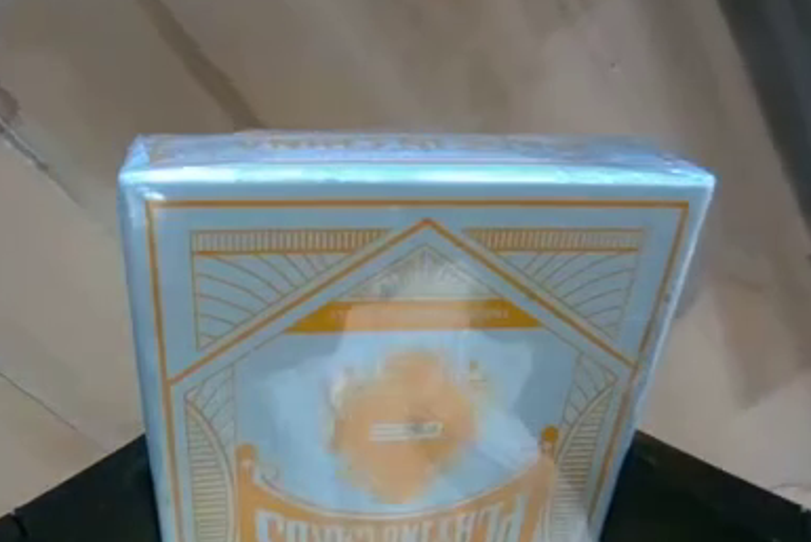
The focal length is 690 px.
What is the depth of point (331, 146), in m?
0.079
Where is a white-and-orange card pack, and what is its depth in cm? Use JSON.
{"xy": [405, 287], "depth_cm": 7.7}
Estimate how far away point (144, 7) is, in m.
0.187
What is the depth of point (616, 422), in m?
0.090
